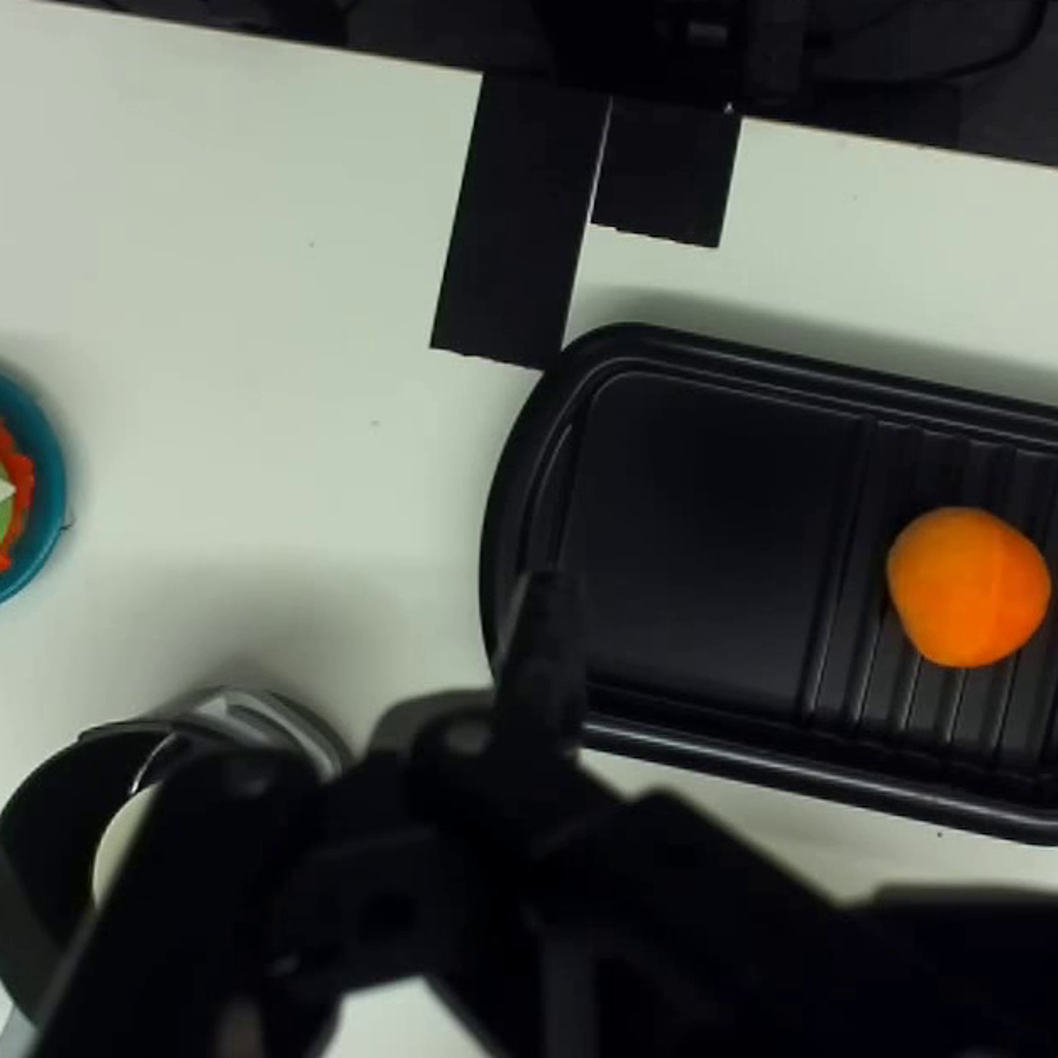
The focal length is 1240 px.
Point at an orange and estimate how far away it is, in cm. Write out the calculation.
Pixel: (970, 584)
Edges: (930, 510), (1005, 659)
Size in the image = sqrt((1005 - 930)^2 + (659 - 510)^2) = 167 px
Real size ≈ 5.9 cm
Depth = focal length * real size / size in the image = 1240 * 5.9 / 167 = 43.8 cm
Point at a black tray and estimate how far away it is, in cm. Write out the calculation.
Pixel: (701, 551)
Edges: (801, 792), (887, 375)
Size in the image = sqrt((887 - 801)^2 + (792 - 375)^2) = 426 px
Real size ≈ 15.8 cm
Depth = focal length * real size / size in the image = 1240 * 15.8 / 426 = 46.0 cm
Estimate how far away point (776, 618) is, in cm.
47.9
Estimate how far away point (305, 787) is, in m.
0.108
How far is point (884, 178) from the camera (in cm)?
48.2
